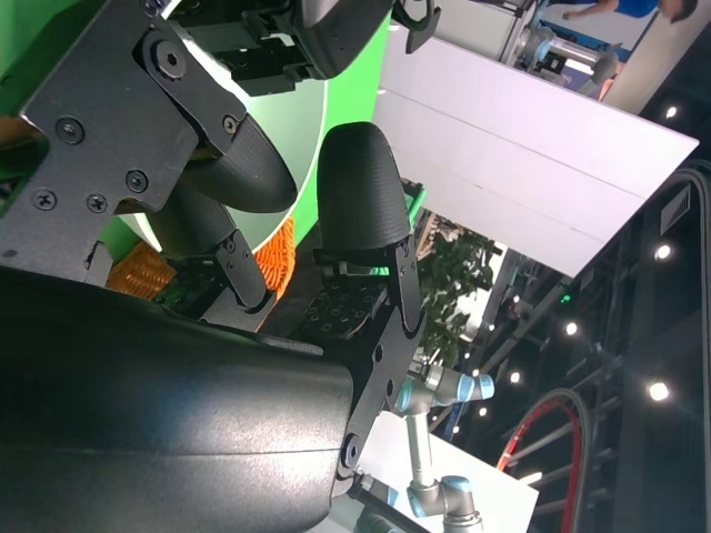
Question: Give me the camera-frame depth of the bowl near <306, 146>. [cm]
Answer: 42.1

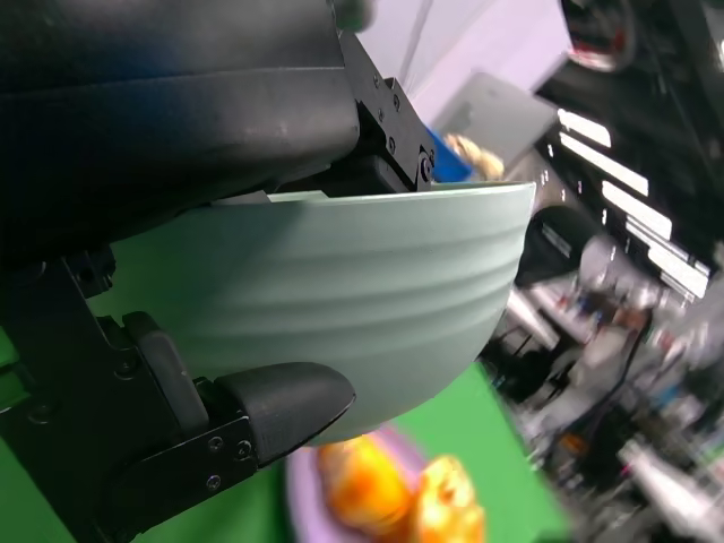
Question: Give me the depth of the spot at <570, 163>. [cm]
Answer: 505.9

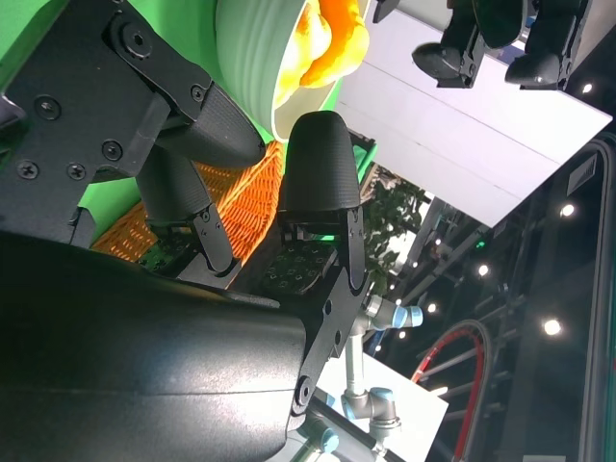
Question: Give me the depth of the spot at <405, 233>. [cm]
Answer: 480.1

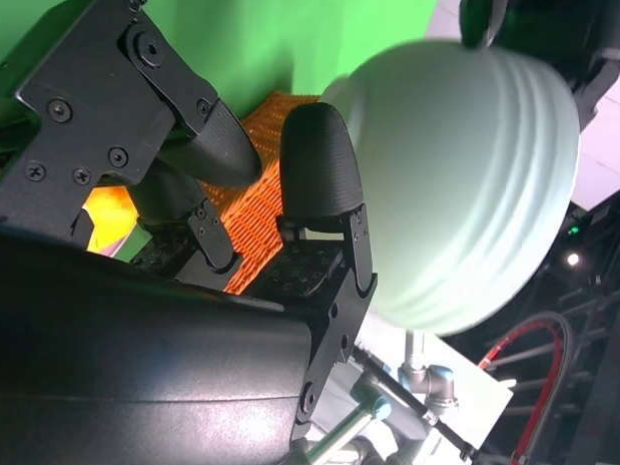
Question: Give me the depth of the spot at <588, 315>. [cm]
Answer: 420.8

